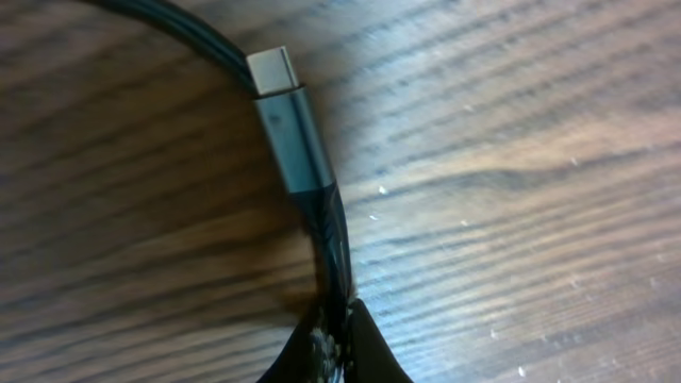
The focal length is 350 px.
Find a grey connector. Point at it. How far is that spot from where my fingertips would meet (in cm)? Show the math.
Where the fingertips would meet: at (338, 314), depth ≈ 9.5 cm
Grey connector: at (282, 102), depth ≈ 7.3 cm
Forward = object depth - fingertip depth = 7.3 - 9.5 = -2.2 cm
Right of the fingertips ≈ -1.2 cm
Down from the fingertips ≈ -5.3 cm
Total distance = √(forward² + right² + down²) = √((-2.2)² + (-1.2)² + (-5.3)²) = 5.9 cm
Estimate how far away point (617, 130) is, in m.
0.094
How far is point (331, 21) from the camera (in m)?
0.073
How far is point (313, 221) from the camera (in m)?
0.086
